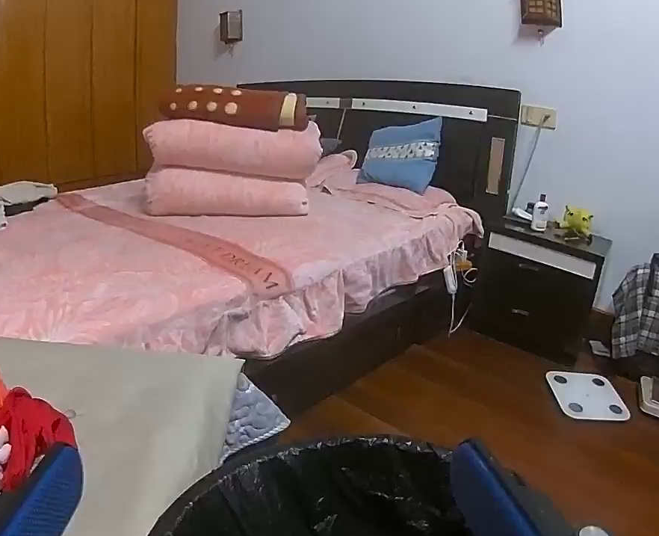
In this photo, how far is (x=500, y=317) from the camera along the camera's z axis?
5.873 feet

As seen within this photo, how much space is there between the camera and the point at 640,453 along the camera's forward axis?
1.122 meters

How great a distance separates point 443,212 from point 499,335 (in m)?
0.550

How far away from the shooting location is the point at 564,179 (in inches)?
72.38

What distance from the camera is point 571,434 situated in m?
1.230

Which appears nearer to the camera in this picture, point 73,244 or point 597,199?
point 73,244

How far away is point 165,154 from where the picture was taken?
4.892 ft

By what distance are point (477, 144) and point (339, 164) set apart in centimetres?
72.5

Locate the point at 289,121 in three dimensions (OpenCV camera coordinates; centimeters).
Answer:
(-12.6, -50.2, 151.5)

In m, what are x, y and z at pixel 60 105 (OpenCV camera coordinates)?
(-1.935, -1.263, 2.833)

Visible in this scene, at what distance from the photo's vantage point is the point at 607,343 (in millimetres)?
1750

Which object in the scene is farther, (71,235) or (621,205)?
(621,205)

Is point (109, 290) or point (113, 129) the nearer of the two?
point (109, 290)

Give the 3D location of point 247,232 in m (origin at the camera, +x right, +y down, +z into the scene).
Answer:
(-0.250, -0.112, 1.398)

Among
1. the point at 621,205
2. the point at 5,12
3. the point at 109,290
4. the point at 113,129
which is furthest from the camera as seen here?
the point at 113,129

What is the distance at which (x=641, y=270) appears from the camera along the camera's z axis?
147.6cm

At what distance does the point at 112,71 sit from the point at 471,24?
264.8cm

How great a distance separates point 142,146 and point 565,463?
11.800ft

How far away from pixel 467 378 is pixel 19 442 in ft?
4.754

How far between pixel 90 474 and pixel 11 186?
1.939 meters

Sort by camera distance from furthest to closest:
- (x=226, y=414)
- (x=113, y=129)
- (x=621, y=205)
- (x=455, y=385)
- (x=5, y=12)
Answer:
(x=113, y=129) > (x=5, y=12) > (x=621, y=205) > (x=455, y=385) > (x=226, y=414)

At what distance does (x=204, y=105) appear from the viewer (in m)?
1.476

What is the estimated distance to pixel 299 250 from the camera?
4.196 ft
